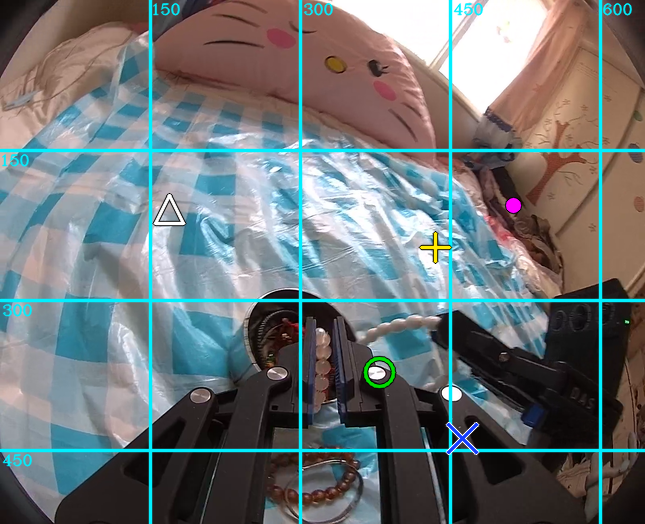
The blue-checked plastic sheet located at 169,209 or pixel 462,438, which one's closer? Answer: Pixel 462,438.
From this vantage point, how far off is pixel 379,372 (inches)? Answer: The depth is 3.0 in.
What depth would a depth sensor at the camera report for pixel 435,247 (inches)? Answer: The camera is 18.6 in from pixel 435,247.
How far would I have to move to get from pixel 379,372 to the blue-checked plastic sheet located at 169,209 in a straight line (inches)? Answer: My estimate is 9.8 in.
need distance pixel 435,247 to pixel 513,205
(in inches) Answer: 40.0 in or so.
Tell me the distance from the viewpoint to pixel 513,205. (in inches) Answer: It's roughly 40.1 in from the lens.
